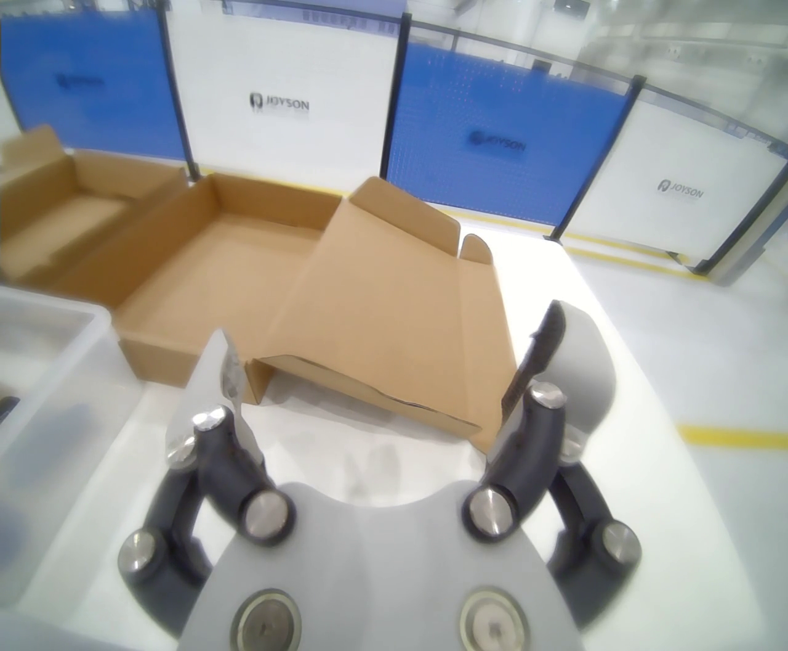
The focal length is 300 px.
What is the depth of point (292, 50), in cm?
177.9
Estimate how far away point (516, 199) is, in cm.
237.3
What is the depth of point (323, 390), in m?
0.296
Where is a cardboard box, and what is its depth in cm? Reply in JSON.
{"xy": [357, 294], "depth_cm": 33.0}
